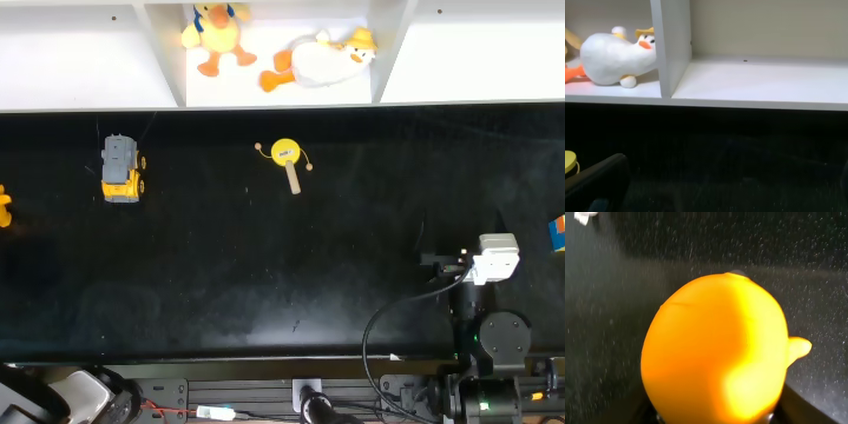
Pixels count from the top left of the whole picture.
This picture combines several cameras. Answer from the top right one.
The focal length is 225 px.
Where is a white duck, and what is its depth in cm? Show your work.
Pixel: (614, 58)
Opposite edges: (600, 84), (601, 33)
Size in the image = sqrt((601 - 600)^2 + (84 - 33)^2) = 51 px
Real size: about 7.5 cm
Depth = focal length * real size / size in the image = 225 * 7.5 / 51 = 33.1 cm
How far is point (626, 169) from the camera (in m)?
0.094
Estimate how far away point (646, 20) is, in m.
0.457
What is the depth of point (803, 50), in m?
0.493
